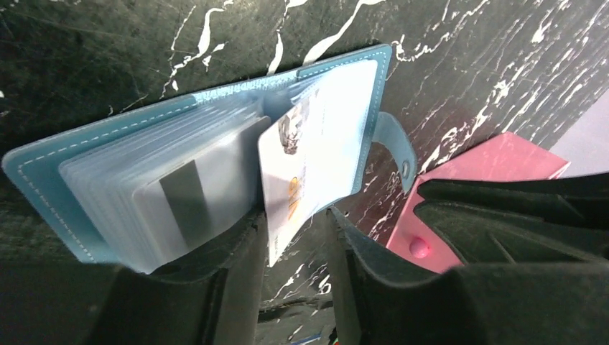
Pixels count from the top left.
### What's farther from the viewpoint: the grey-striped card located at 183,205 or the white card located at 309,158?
The white card

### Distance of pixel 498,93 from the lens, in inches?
11.3 in

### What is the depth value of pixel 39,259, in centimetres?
11.6 cm

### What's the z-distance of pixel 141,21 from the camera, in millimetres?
89 mm

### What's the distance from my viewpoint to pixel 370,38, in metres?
0.148 m

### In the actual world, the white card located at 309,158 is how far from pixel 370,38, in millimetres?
65 mm

